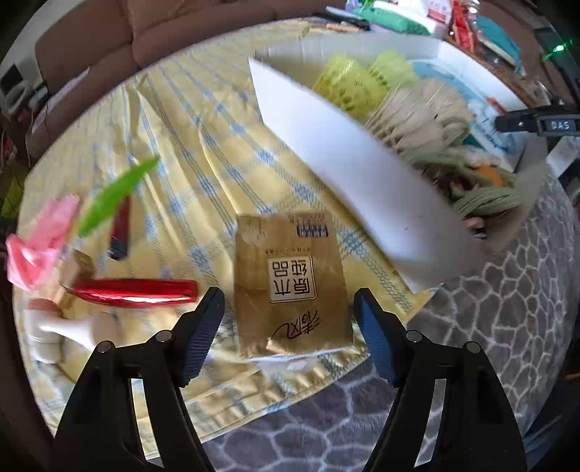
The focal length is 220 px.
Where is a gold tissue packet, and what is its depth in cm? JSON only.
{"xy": [289, 279], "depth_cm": 11.8}
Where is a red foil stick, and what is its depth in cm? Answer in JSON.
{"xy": [113, 292], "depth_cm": 11.0}
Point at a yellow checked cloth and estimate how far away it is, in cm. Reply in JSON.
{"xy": [190, 110], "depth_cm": 19.0}
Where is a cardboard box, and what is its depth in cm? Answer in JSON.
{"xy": [415, 227], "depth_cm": 8.9}
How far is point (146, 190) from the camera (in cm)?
15.1
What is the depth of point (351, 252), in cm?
12.6
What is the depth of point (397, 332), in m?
0.074
